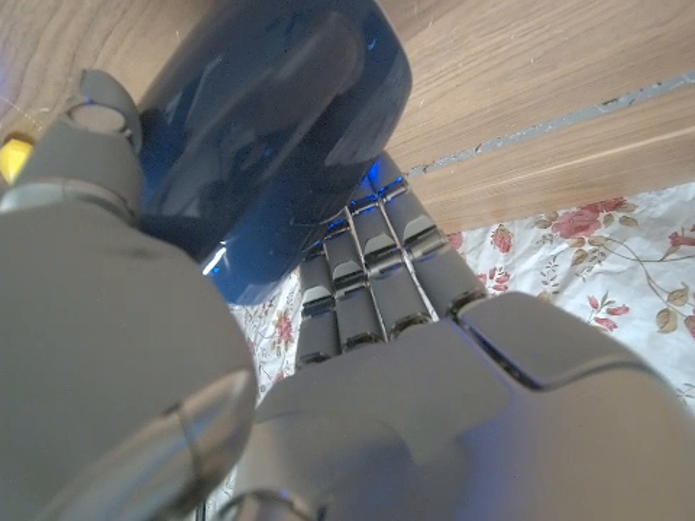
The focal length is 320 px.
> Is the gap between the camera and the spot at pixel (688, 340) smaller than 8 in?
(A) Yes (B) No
(B)
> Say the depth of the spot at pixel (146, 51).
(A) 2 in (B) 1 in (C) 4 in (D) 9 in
(D)
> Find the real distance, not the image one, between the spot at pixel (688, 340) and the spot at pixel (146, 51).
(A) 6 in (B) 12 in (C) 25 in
(C)
